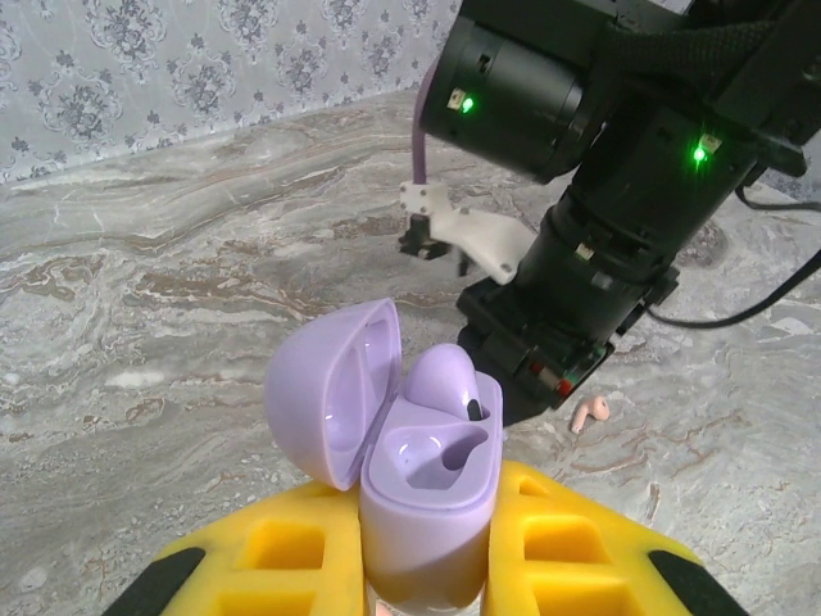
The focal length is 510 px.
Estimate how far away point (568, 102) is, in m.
0.180
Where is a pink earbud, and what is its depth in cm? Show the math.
Position in the image: (589, 411)
Endpoints: (571, 421), (607, 404)
Apparent span = √((607 - 571)² + (421 - 404)²) = 40 px
Physical span ≈ 2.6 cm
Depth = focal length · physical span / apparent span = 510 · 2.6 / 40 = 33.1 cm
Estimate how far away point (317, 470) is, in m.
0.071
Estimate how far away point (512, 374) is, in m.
0.239
